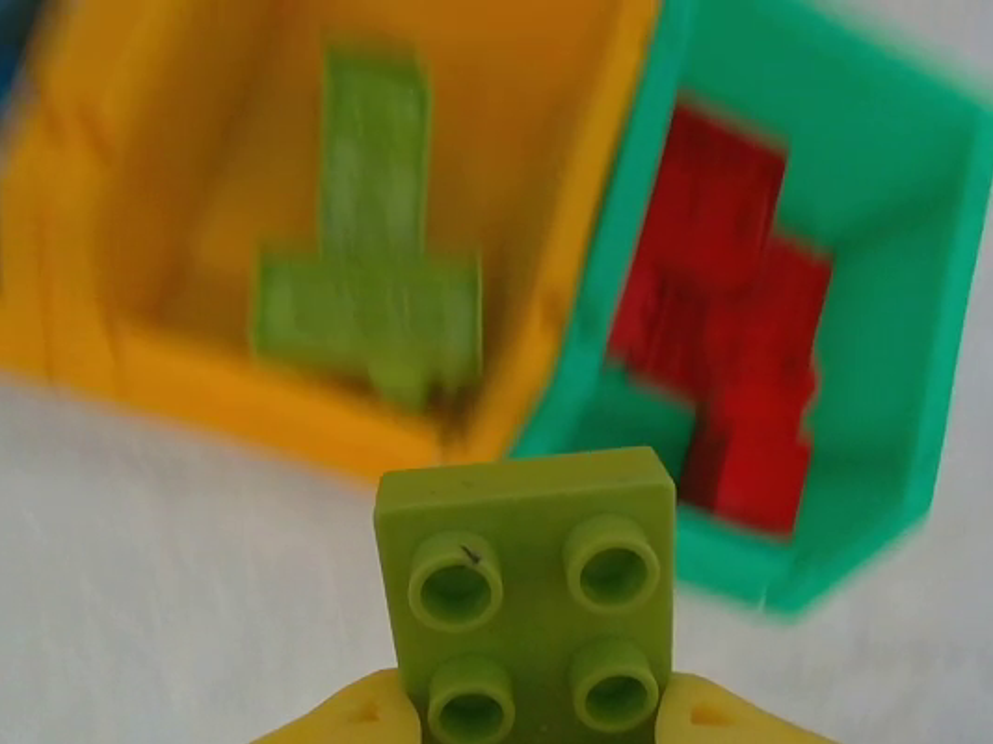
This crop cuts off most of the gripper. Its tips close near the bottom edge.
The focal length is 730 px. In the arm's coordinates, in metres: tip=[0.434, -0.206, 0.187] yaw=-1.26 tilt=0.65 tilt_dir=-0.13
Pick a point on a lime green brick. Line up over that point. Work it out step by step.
Lime green brick: pixel (529, 558)
Going straight down, the gripper lands at: (542, 725)
Error right in the image ≈ -0.006 m
Error up in the image ≈ 0.021 m
Image right, in the arm's axes = (cos(yaw), sin(yaw)) = (cos(-1.26), sin(-1.26)) = (0.306, -0.952)
Image up, in the arm's axes = (-sin(yaw), cos(yaw)) = (0.952, 0.306)
Move = error right × image right + error up × image up = -0.006 × (0.306, -0.952) + 0.021 × (0.952, 0.306) = (0.018, 0.012) m
Target = tip + move = (0.434, -0.206) + (0.018, 0.012) = (0.452, -0.194) m
Distance to move = √(0.018² + 0.012²) = 0.022 m
Lined up to begin with (within 0.02 m)? 0.022 ≥ 0.02, so no
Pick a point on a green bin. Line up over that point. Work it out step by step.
Green bin: pixel (919, 354)
Going straight down, the gripper lands at: (542, 725)
Error right in the image ≈ 0.153 m
Error up in the image ≈ 0.079 m
Image right, in the arm's axes = (cos(yaw), sin(yaw)) = (cos(-1.26), sin(-1.26)) = (0.306, -0.952)
Image up, in the arm's axes = (-sin(yaw), cos(yaw)) = (0.952, 0.306)
Move = error right × image right + error up × image up = 0.153 × (0.306, -0.952) + 0.079 × (0.952, 0.306) = (0.122, -0.121) m
Target = tip + move = (0.434, -0.206) + (0.122, -0.121) = (0.556, -0.327) m
Distance to move = √(0.122² + (-0.121)²) = 0.172 m
Lined up to begin with (within 0.02 m)? 0.172 ≥ 0.02, so no
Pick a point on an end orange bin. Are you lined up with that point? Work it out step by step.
End orange bin: pixel (26, 279)
Going straight down, the gripper lands at: (542, 725)
Error right in the image ≈ -0.094 m
Error up in the image ≈ 0.086 m
Image right, in the arm's axes = (cos(yaw), sin(yaw)) = (cos(-1.26), sin(-1.26)) = (0.306, -0.952)
Image up, in the arm's axes = (-sin(yaw), cos(yaw)) = (0.952, 0.306)
Move = error right × image right + error up × image up = -0.094 × (0.306, -0.952) + 0.086 × (0.952, 0.306) = (0.053, 0.116) m
Target = tip + move = (0.434, -0.206) + (0.053, 0.116) = (0.487, -0.090) m
Distance to move = √(0.053² + 0.116²) = 0.128 m
Lined up (within 0.02 m)? 0.128 ≥ 0.02, so no
